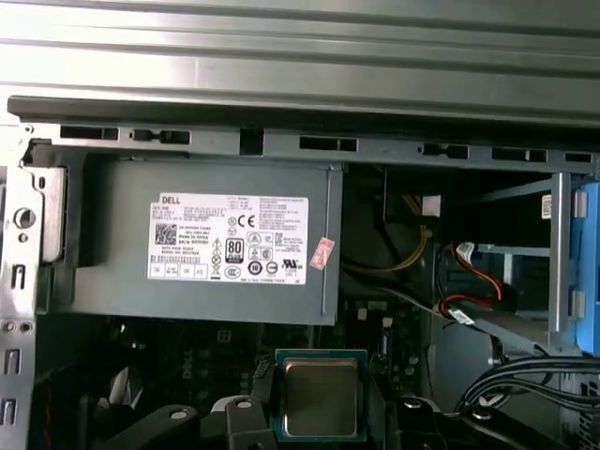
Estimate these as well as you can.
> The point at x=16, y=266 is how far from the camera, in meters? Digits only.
0.166
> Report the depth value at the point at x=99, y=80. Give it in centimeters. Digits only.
34.1
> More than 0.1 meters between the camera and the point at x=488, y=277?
Yep
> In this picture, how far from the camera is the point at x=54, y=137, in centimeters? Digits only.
17.2
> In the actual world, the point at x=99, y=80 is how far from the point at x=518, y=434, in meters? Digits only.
0.394
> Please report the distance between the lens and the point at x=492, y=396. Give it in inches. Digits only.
10.6
